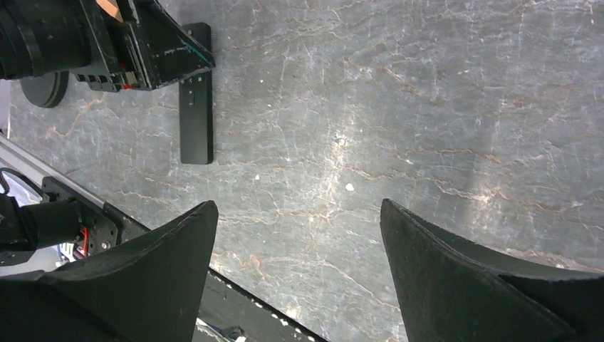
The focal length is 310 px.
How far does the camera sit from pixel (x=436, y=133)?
24 cm
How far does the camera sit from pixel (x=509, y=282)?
6 cm
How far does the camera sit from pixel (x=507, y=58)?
22 cm
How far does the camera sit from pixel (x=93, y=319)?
6 cm
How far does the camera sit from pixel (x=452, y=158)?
24 cm
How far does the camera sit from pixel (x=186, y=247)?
11 cm
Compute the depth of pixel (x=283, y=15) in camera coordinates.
29 cm
